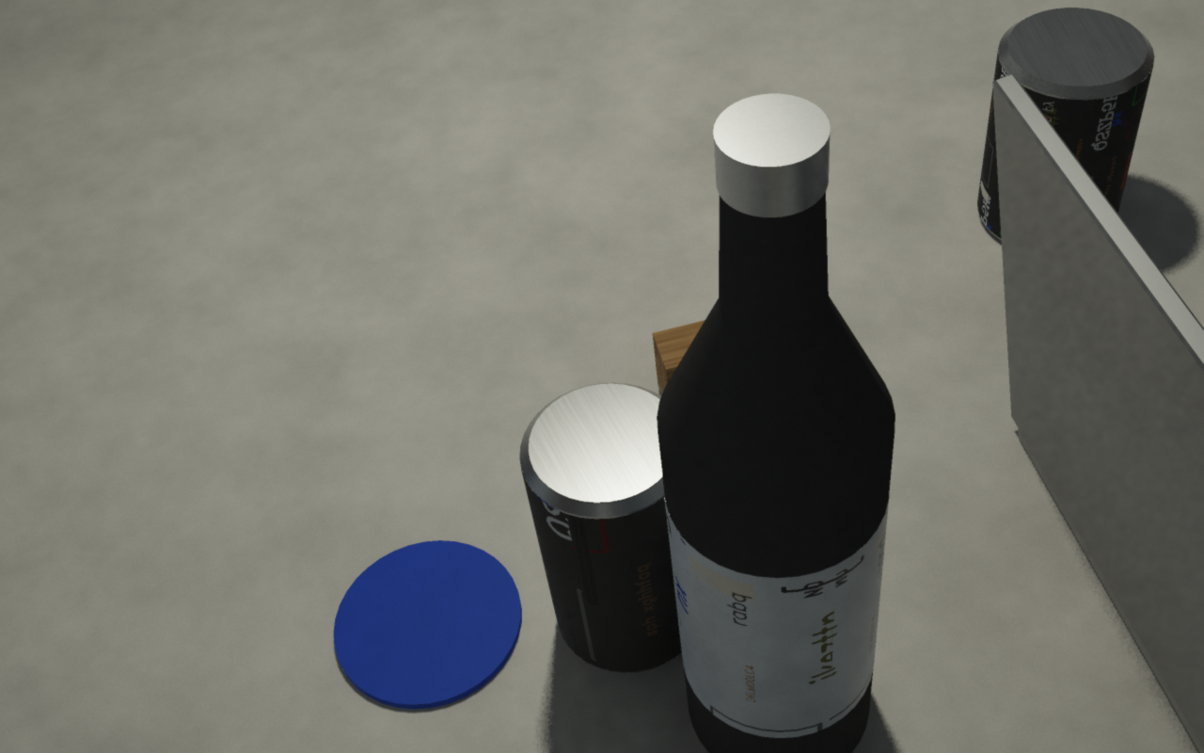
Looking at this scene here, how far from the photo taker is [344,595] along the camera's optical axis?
2.061ft

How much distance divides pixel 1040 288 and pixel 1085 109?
0.552 feet

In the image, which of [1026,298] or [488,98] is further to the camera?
[488,98]

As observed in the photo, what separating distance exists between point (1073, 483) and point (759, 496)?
0.232 metres

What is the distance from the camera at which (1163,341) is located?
42.3cm

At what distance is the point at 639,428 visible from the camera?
52.3 centimetres

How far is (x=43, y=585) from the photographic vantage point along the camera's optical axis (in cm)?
65.4

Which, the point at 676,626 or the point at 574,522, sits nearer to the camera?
the point at 574,522

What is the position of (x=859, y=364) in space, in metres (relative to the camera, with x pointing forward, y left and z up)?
(0.411, -0.077, 0.004)

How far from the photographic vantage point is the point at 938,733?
0.558 meters

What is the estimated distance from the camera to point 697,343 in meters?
0.415

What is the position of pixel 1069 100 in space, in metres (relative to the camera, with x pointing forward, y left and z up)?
(0.654, -0.224, 0.132)

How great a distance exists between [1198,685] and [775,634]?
173 millimetres

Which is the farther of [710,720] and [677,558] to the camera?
[710,720]

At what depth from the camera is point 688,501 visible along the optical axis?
17.02 inches

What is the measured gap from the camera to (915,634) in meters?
0.589

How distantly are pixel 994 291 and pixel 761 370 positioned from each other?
14.41 inches
